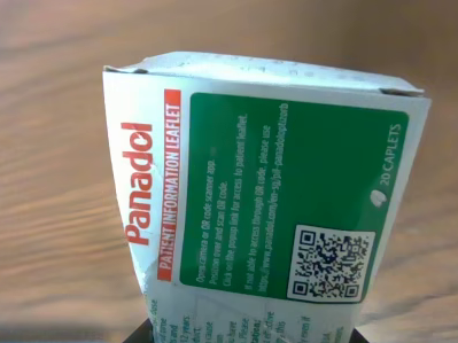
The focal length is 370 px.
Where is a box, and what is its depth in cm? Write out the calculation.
Pixel: (263, 145)
Edge pixels: (124, 231), (389, 233)
Size in pixels = √((389 − 124)² + (233 − 231)²) = 265 px
Real size ≈ 4.6 cm
Distance from the camera = focal length × real size ÷ size in pixels = 370 × 4.6 ÷ 265 = 6.4 cm
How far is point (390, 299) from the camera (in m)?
0.21
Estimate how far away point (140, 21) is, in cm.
23.5
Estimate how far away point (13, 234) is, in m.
0.28
